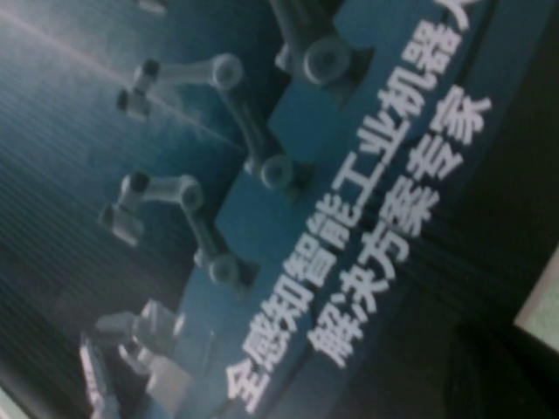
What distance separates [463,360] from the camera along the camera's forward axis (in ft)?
0.335

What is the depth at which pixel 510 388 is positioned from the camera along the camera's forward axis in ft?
0.280

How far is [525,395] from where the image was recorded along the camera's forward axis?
83 millimetres

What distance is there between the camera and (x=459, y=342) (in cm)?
10.7

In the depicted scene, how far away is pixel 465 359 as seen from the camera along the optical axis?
3.95 inches

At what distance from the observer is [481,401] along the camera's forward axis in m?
0.083
